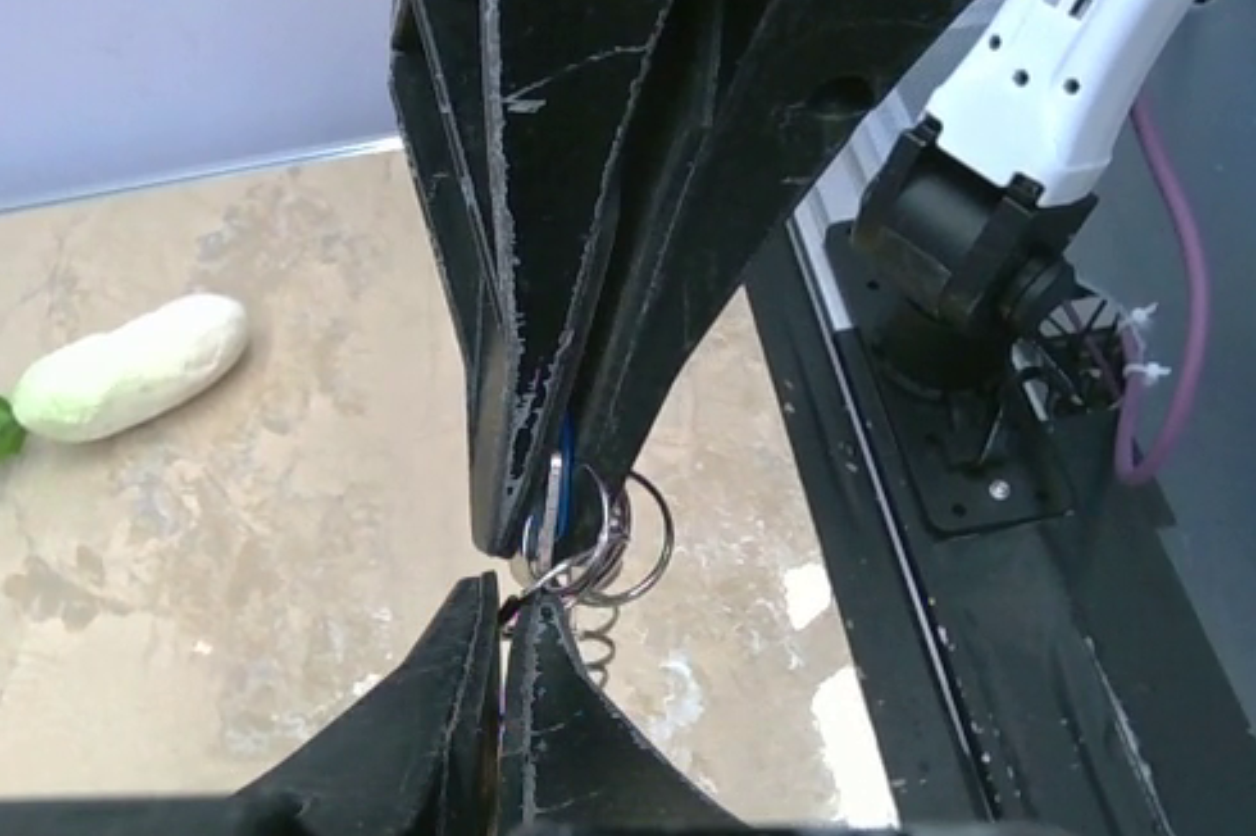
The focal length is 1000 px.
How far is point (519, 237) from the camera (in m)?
0.113
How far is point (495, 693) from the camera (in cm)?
10.5
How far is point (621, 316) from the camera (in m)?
0.121
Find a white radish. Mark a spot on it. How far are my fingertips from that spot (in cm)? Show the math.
Where the fingertips would meet: pixel (509, 606), depth ~ 14.8 cm
White radish: pixel (106, 383), depth ~ 52.3 cm
Forward = object depth - fingertip depth = 52.3 - 14.8 = 37.5 cm
Right of the fingertips ~ -23.3 cm
Down from the fingertips ~ -5.5 cm
Distance = sqrt(forward**2 + right**2 + down**2) = sqrt(37.5**2 + (-23.3)**2 + (-5.5)**2) = 44.5 cm
